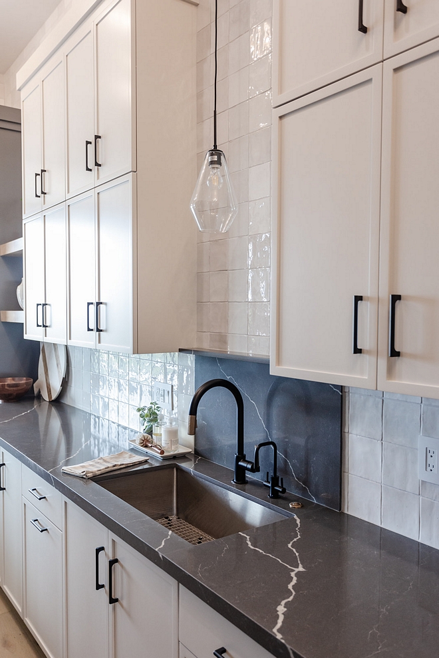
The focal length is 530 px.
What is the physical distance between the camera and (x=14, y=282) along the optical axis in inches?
149

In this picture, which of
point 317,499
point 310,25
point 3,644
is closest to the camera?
point 310,25

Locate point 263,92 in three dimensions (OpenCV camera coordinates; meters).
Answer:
(0.15, -0.81, 1.81)

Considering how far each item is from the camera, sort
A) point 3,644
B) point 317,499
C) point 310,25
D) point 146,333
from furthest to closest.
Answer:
point 3,644 → point 146,333 → point 317,499 → point 310,25

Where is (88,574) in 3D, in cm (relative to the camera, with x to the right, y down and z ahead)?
(-43, 81, 175)

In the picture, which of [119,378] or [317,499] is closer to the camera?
[317,499]

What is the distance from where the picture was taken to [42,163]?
278 cm

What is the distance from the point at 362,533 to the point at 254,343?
73cm

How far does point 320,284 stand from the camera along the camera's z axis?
1.23m

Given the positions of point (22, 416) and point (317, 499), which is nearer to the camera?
point (317, 499)

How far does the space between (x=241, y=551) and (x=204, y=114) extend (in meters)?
1.61

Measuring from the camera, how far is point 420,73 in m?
1.00

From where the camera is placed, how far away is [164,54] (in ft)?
6.65

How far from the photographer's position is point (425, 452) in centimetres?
132

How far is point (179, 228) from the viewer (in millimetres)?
2098

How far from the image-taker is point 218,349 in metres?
2.05

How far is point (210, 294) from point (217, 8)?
108 centimetres

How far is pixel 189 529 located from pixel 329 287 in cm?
117

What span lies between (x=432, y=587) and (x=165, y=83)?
73.7 inches

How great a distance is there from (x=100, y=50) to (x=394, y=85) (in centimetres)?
153

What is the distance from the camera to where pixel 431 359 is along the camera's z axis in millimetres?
990

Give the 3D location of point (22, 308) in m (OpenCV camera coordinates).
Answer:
(-1.24, -0.13, 3.35)
